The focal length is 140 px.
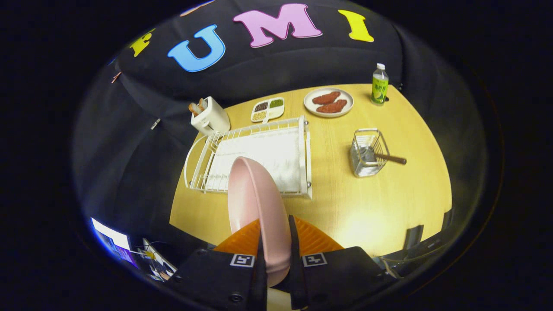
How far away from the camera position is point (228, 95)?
713mm

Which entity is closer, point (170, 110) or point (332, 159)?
point (332, 159)

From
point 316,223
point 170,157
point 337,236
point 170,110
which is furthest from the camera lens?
point 170,157

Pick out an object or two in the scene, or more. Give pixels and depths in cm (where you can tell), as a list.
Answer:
- pink plate [255,196]
- white toaster [210,115]: 49.4 cm
- white wire dish rack [255,157]
- yellow wooden table [367,203]: 28.7 cm
- small wire basket [367,153]
- green-labelled bottle [380,85]: 33.0 cm

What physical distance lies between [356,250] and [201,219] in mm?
520

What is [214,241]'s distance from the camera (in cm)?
35.5

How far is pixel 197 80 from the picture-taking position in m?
0.57

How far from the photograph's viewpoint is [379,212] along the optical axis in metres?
0.26

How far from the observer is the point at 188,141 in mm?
913

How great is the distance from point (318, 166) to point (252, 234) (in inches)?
12.66

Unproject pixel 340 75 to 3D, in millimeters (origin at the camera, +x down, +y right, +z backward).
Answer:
(-521, 319, -570)

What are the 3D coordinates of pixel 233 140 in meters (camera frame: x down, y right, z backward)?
(-0.097, -0.187, -0.546)

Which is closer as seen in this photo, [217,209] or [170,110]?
[217,209]

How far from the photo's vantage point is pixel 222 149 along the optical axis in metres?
0.55

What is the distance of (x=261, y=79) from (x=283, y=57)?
0.18 meters

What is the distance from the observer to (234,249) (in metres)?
0.08

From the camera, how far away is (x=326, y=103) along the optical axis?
496 mm

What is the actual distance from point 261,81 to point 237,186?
26.38 inches
